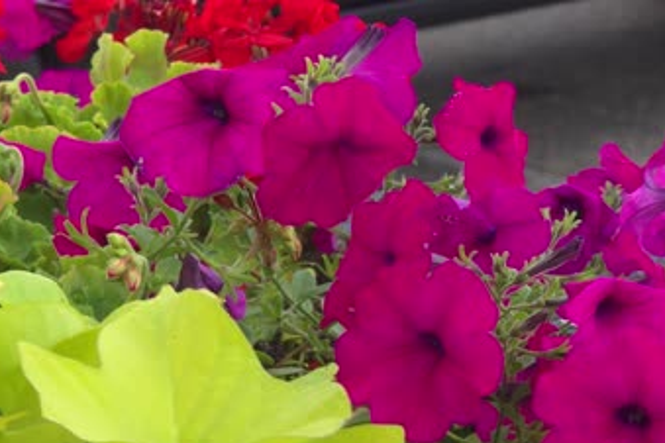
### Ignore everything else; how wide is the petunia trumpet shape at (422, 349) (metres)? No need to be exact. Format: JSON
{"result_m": 0.07}

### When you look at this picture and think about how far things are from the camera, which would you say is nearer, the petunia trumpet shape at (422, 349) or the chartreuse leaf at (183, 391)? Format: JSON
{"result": "chartreuse leaf"}

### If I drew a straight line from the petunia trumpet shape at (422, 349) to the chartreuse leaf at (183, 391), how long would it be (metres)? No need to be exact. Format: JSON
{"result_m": 0.19}

